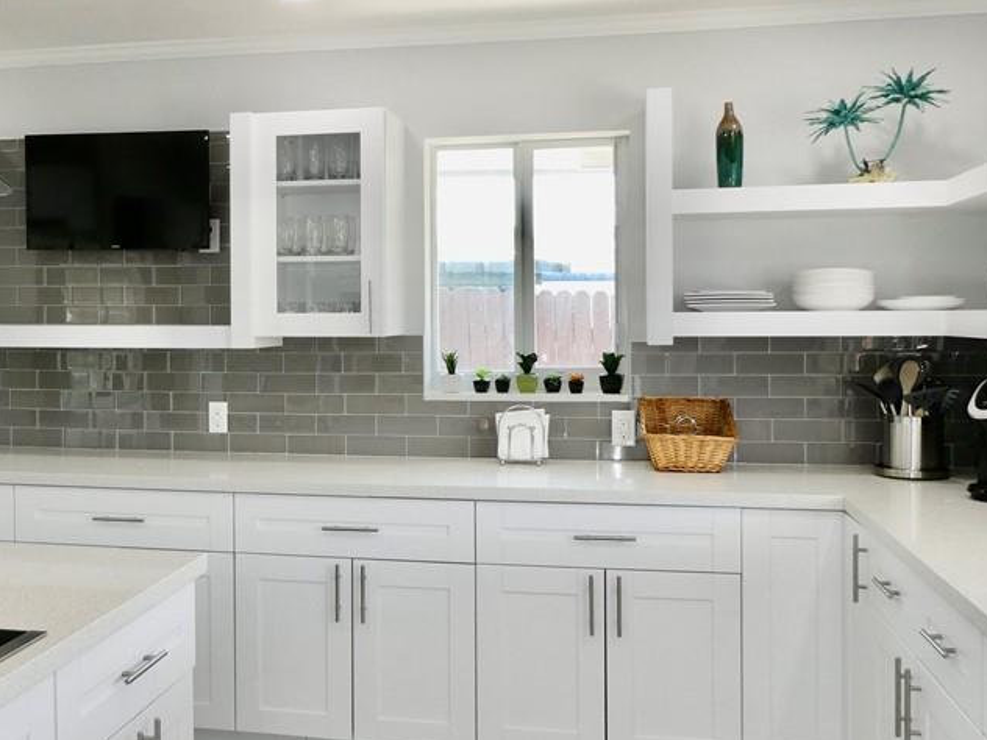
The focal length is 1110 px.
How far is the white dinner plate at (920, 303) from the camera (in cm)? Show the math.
Edges: (878, 303), (963, 303)
Actual size ≈ 26.4 cm
Size in pixels = 963 - 878 = 85 px
Depth = focal length × actual size / size in pixels = 1110 × 26.4 / 85 = 344.8 cm
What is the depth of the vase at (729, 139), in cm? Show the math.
Edges: (730, 101), (729, 188)
Actual size ≈ 27.9 cm
Size in pixels = √((730 - 729)² + (188 - 101)²) = 87 px
Depth = focal length × actual size / size in pixels = 1110 × 27.9 / 87 = 356.0 cm
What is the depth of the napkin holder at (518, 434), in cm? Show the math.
Edges: (522, 405), (522, 463)
Actual size ≈ 19.7 cm
Size in pixels = 463 - 405 = 58 px
Depth = focal length × actual size / size in pixels = 1110 × 19.7 / 58 = 377.0 cm
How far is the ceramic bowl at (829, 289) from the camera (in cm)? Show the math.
Edges: (792, 289), (875, 289)
Actual size ≈ 26.4 cm
Size in pixels = 875 - 792 = 83 px
Depth = focal length × actual size / size in pixels = 1110 × 26.4 / 83 = 353.1 cm
